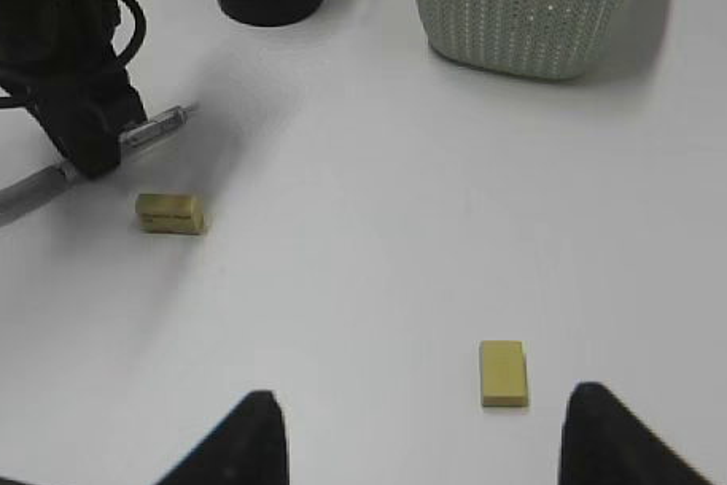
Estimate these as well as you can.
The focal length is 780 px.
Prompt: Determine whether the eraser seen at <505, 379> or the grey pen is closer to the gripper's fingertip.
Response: eraser

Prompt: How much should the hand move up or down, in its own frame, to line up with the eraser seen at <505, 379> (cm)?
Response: 12 down

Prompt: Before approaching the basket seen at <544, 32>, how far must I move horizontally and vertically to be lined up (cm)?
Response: 8 right; 1 up

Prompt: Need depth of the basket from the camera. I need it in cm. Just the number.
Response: 49

